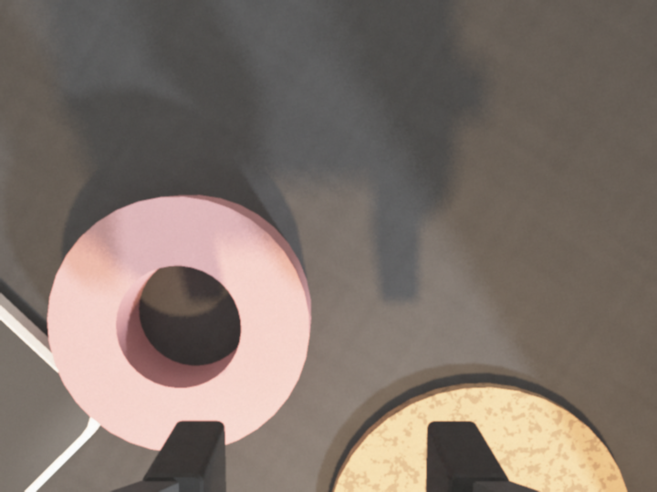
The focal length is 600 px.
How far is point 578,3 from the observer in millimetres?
164

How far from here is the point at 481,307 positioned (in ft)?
0.567

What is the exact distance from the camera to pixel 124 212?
0.151m

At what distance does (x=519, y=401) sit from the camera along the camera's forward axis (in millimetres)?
172

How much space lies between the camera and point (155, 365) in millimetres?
165

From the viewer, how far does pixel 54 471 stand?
0.171 metres

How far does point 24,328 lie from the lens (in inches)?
6.54

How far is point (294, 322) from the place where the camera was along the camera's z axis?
154 mm

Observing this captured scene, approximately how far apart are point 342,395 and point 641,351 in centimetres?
8.7

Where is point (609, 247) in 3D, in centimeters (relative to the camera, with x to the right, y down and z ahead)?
(8.0, 0.0, 17.1)

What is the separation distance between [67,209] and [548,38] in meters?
0.141

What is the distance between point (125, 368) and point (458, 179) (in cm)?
10.3

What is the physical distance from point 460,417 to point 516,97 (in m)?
0.091

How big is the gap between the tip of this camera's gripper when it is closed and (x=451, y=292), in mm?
68

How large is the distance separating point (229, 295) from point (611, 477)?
12.2 centimetres

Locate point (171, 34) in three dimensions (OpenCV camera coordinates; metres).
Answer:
(-0.043, -0.058, 0.164)

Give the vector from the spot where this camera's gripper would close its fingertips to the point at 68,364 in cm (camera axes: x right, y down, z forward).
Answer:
(-6.6, -1.7, 2.9)

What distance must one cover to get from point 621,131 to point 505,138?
0.107 feet

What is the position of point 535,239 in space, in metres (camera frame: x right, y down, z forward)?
(0.059, -0.002, 0.171)

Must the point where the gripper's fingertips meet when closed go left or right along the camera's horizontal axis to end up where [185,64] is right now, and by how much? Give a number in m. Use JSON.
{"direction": "left", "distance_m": 0.039}

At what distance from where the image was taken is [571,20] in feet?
0.540
